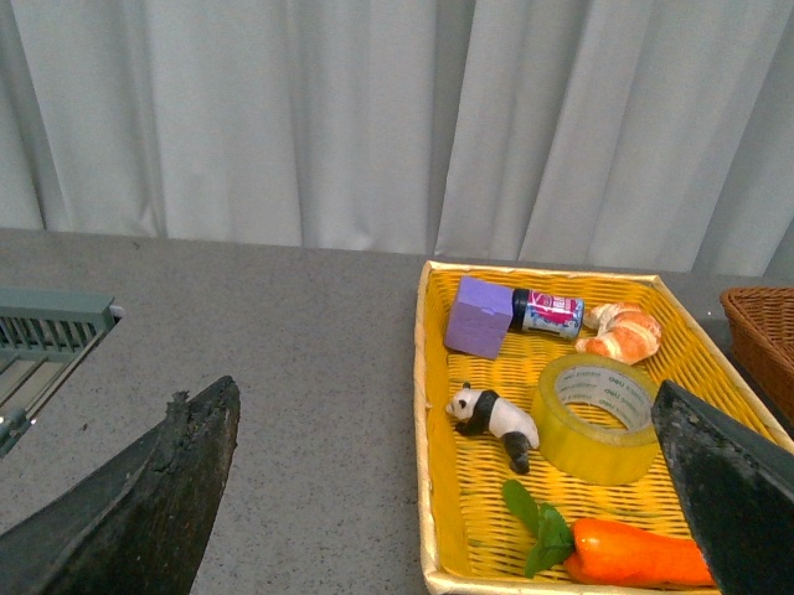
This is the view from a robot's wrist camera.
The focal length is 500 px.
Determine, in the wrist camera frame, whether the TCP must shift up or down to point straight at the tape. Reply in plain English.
Go down.
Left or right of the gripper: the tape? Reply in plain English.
Looks like right.
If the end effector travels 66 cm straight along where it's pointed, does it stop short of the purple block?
no
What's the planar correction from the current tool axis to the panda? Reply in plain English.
Roughly 6.3 cm to the right and 22.4 cm down.
